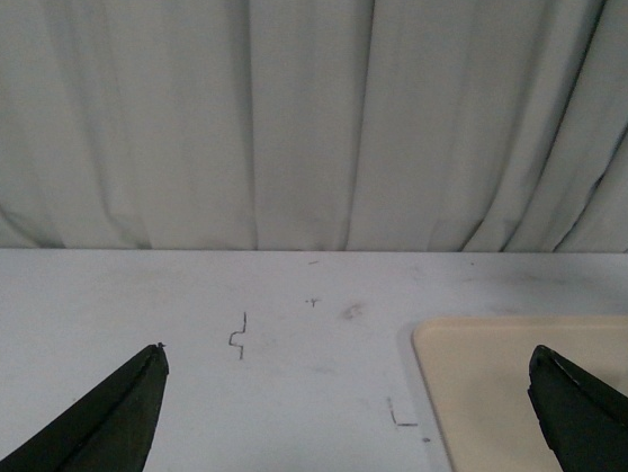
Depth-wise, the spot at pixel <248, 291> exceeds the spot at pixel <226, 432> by 17 centimetres.
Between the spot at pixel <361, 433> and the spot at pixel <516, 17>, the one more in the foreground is the spot at pixel <361, 433>.
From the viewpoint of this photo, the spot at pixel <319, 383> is 41 centimetres away.
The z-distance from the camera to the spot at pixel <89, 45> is 45 centimetres.
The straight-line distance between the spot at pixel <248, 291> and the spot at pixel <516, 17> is 40 centimetres.
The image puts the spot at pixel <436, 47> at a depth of 45 centimetres.
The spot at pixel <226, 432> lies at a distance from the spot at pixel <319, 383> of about 9 centimetres.
